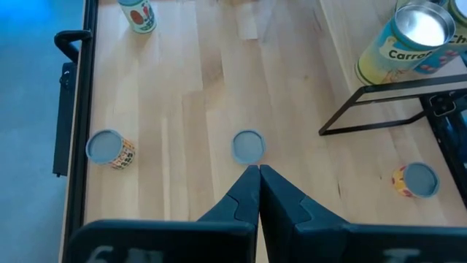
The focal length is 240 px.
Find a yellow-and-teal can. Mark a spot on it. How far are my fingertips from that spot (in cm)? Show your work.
Where the fingertips would meet: pixel (257, 175), depth ≈ 11.0 cm
Yellow-and-teal can: pixel (408, 39), depth ≈ 26.8 cm
Forward = object depth - fingertip depth = 26.8 - 11.0 = 15.8 cm
Right of the fingertips ≈ 18.9 cm
Down from the fingertips ≈ -12.7 cm
Straight-line distance = sqrt(forward^2 + right^2 + down^2) = sqrt(15.8^2 + 18.9^2 + (-12.7)^2) = 27.7 cm
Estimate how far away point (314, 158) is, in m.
0.47
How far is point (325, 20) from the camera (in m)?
0.40
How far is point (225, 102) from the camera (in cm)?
51.1
